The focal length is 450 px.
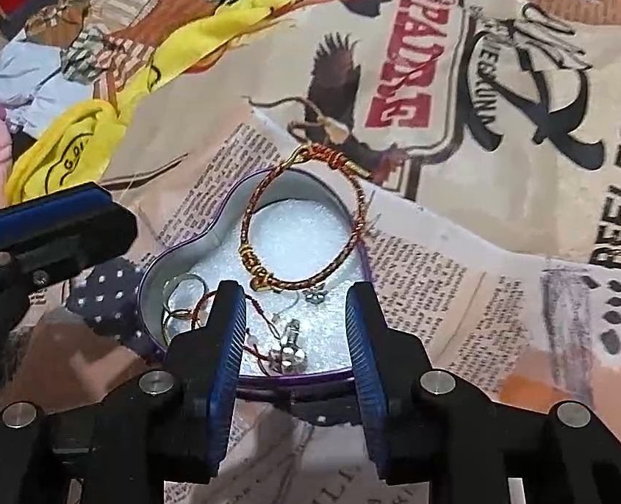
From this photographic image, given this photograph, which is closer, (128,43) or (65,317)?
(65,317)

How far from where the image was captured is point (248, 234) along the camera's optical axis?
0.199 m

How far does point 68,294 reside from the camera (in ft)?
0.745

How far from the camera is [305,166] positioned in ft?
0.661

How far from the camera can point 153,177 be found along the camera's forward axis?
10.53 inches

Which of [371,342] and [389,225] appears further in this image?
[389,225]

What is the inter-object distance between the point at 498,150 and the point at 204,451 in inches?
8.59

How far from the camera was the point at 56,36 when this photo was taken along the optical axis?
2.083 ft

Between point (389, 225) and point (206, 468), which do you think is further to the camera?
point (389, 225)

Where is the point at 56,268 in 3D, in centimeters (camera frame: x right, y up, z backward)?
(-7.3, -0.7, -11.8)

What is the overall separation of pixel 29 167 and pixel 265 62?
15.14 inches

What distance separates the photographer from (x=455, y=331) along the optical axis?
0.628ft

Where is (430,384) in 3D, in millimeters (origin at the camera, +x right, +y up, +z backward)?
(22, -25, -81)

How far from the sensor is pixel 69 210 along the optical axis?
133 mm

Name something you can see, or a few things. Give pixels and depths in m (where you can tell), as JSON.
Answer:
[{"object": "heart-shaped tin", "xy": [187, 247], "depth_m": 0.198}, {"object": "red-and-gold braided bracelet", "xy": [304, 214]}, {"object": "small silver charm", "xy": [289, 350], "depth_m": 0.172}]

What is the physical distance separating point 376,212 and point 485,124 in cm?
8.3

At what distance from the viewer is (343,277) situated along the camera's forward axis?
0.185 metres

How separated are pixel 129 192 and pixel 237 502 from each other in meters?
0.206
